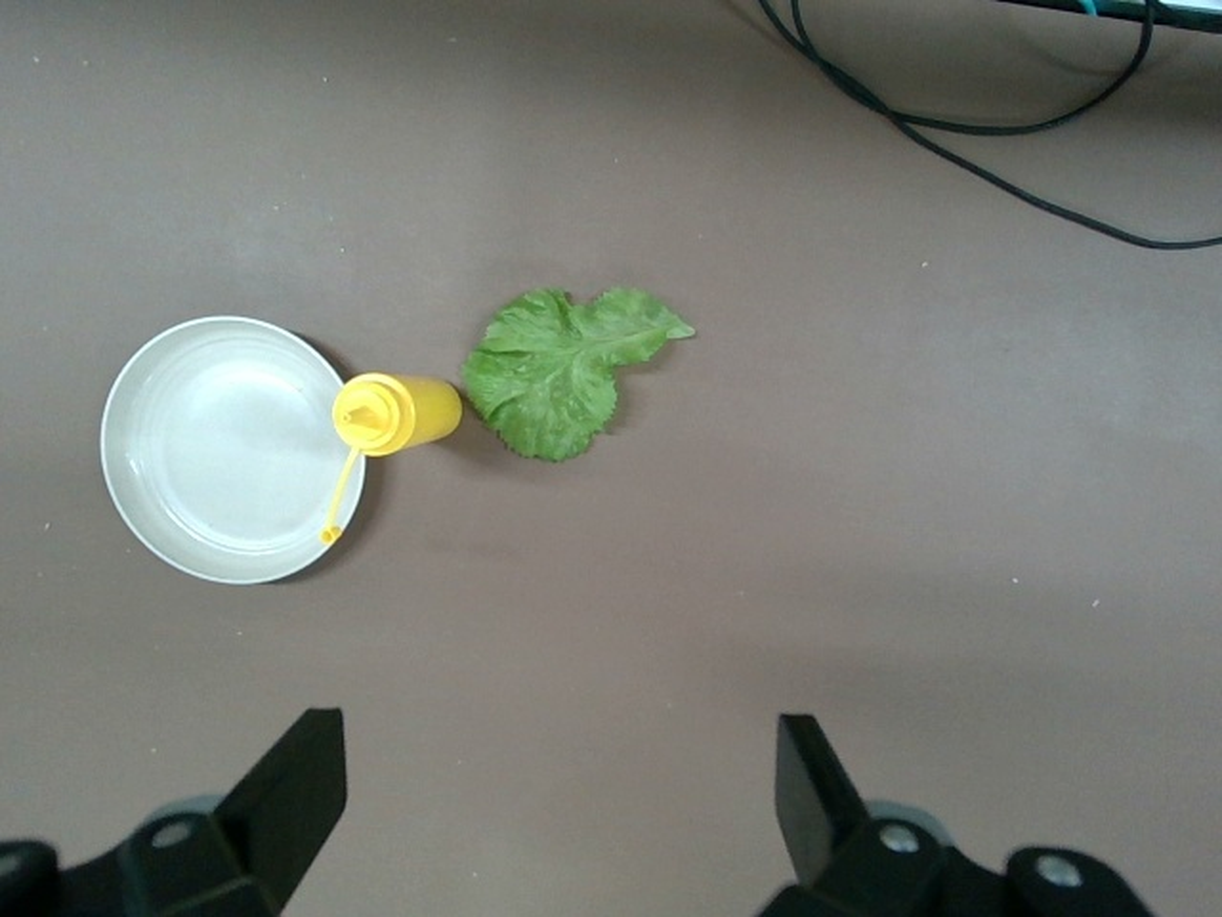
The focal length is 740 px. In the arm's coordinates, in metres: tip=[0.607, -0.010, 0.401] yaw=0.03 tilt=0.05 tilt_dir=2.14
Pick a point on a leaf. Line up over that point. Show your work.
Leaf: pixel (541, 371)
Spot straight below the gripper: (612, 503)
Error right in the picture: about -0.050 m
Error up in the picture: about 0.100 m
Picture right, in the arm's axes = (cos(yaw), sin(yaw)) = (cos(0.03), sin(0.03)) = (1.000, 0.030)
Picture up, in the arm's axes = (-sin(yaw), cos(yaw)) = (-0.030, 1.000)
Move = error right * picture right + error up * picture up = -0.050 * (1.000, 0.030) + 0.100 * (-0.030, 1.000) = (-0.053, 0.099) m
New position = tip + move = (0.607, -0.010) + (-0.053, 0.099) = (0.554, 0.089) m
Distance to move = sqrt((-0.053)^2 + 0.099^2) = 0.112 m
Already lined up (within 0.02 m)? 0.112 >= 0.02, so no
